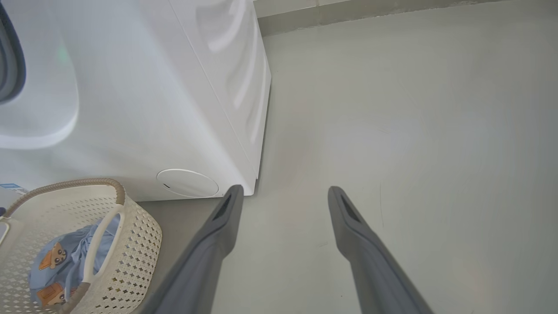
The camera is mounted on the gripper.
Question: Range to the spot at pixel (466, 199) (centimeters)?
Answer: ~33.3 centimeters.

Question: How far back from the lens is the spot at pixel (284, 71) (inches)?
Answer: ~26.6 inches.

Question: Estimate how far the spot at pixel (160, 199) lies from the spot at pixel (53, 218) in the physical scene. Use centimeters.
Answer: ~22.8 centimeters.

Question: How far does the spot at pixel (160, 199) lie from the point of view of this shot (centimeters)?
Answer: ~44.7 centimeters.

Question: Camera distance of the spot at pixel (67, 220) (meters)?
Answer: ~0.444 meters.

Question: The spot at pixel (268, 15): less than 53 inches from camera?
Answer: Yes.

